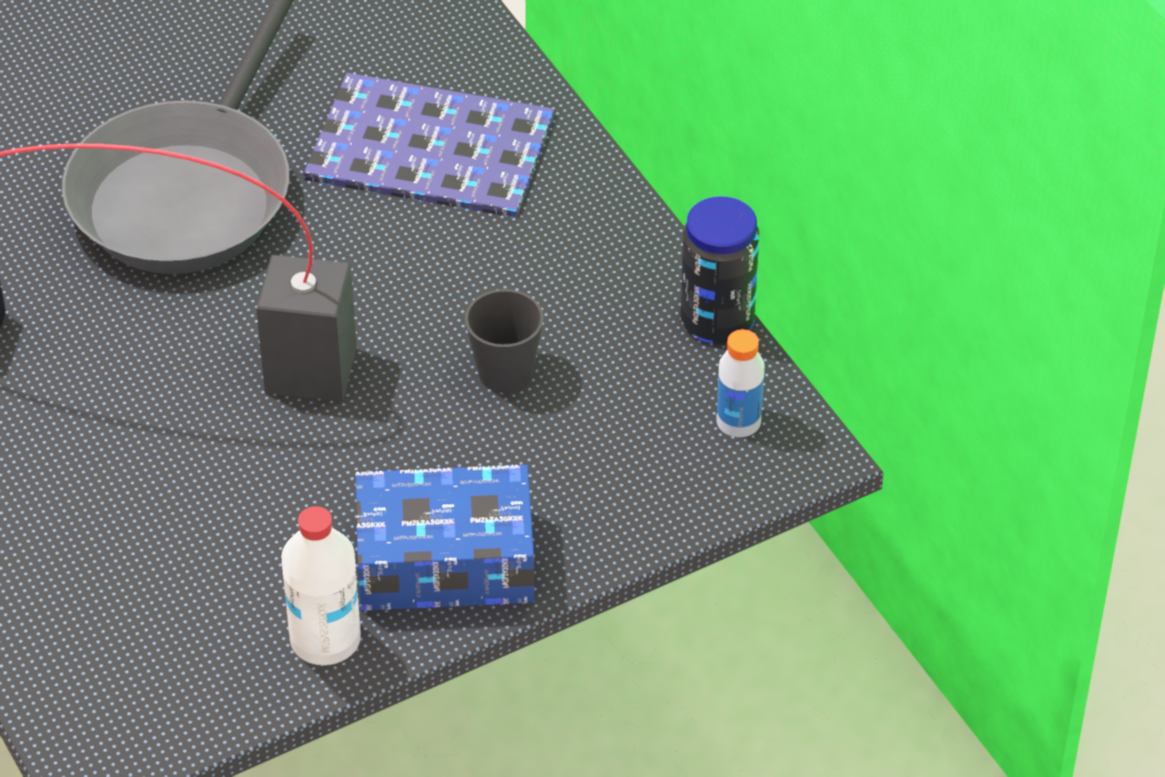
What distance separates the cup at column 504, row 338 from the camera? 3.51 m
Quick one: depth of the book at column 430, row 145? 3.72 m
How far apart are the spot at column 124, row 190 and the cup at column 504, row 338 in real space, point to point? 0.47 m
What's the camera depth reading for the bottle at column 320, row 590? 3.18 m
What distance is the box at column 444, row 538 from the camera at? 3.27 m
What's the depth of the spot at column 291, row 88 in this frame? 3.79 m
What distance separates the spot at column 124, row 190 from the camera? 3.68 m
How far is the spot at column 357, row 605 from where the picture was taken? 3.24 m
